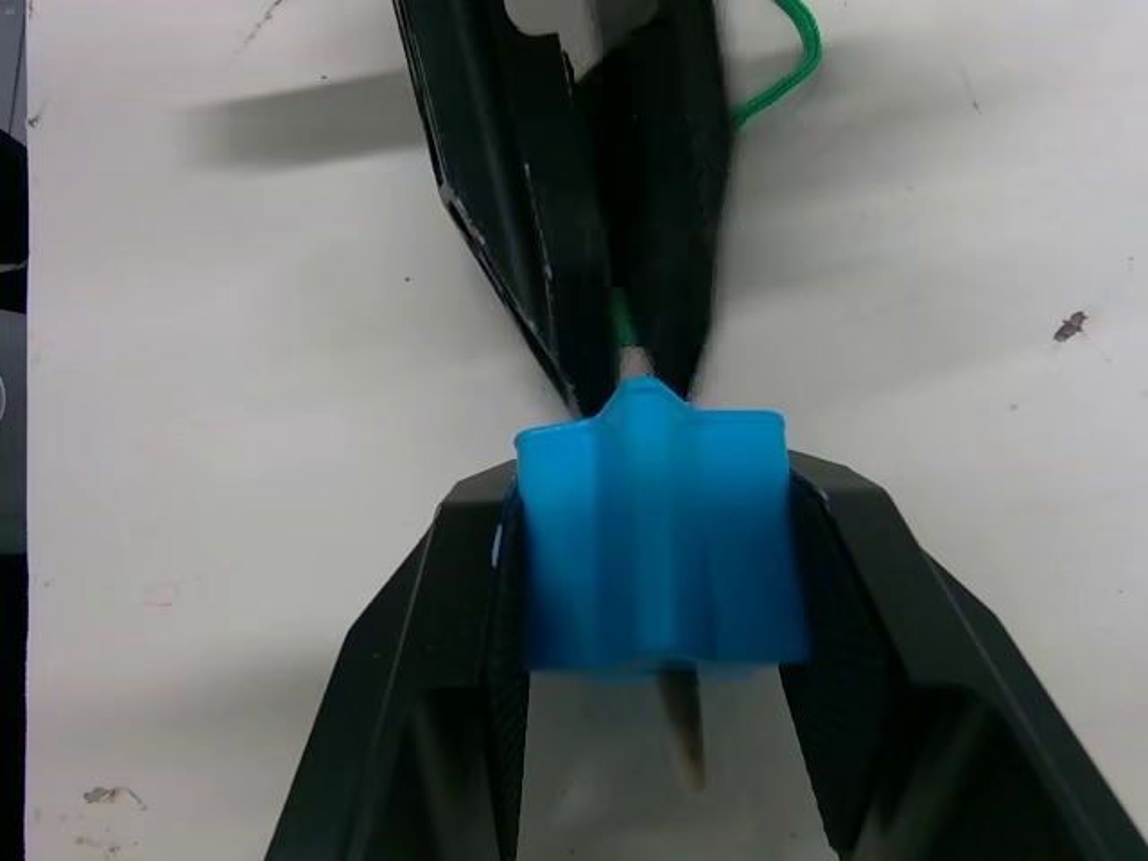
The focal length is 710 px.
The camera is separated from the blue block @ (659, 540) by 72 millimeters.
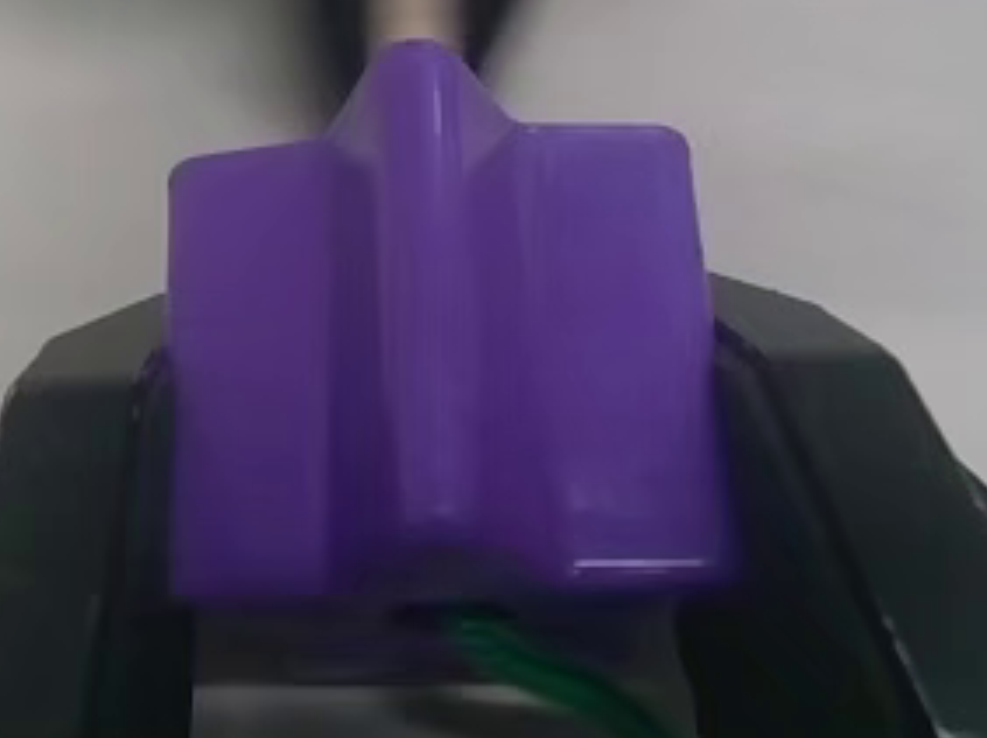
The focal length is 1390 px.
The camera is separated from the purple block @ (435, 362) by 69 millimeters.
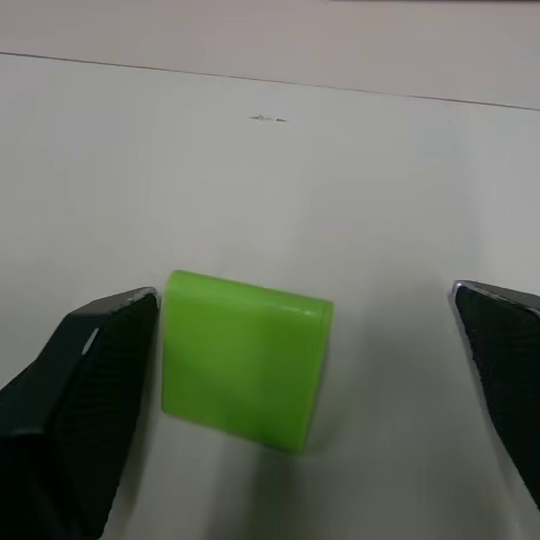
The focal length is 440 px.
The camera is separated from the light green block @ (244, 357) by 79 millimeters.
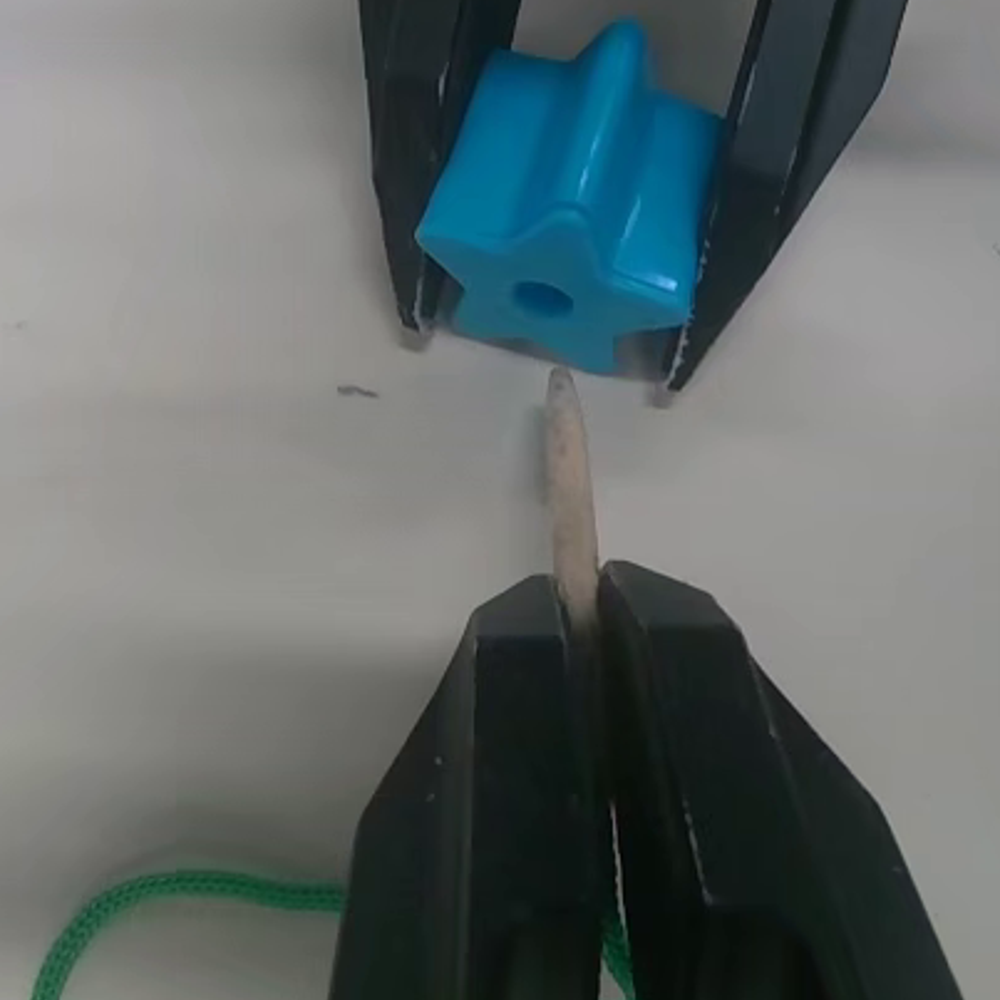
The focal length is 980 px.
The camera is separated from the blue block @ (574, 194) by 104 millimeters.
